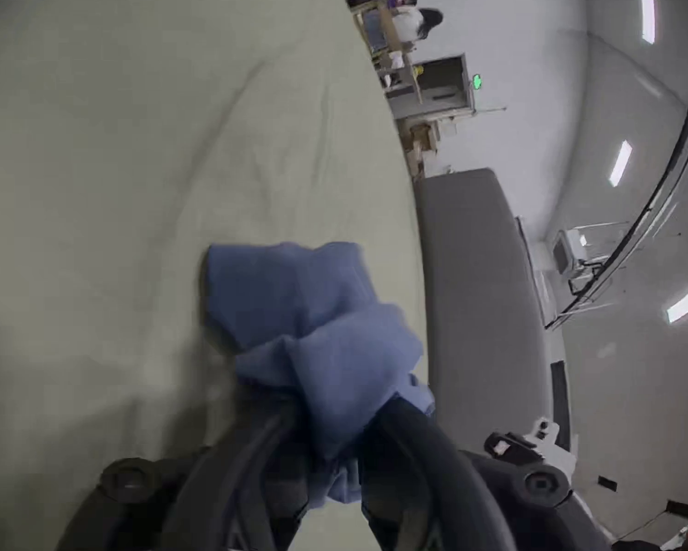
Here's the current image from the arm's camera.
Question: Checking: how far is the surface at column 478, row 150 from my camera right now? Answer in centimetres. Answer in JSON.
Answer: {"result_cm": 597.2}

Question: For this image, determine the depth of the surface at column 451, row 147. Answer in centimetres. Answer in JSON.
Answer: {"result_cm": 607.8}

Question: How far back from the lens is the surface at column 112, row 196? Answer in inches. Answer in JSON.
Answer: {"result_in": 2.6}

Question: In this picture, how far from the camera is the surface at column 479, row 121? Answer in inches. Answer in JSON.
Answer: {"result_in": 204.4}

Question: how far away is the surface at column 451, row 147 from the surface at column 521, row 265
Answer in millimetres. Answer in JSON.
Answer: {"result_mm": 6428}

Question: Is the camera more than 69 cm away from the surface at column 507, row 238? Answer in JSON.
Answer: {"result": true}

